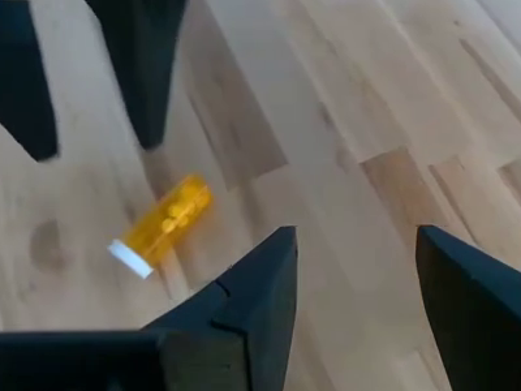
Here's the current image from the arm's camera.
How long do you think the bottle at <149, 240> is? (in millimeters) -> 64 millimetres
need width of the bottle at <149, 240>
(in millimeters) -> 23 millimetres
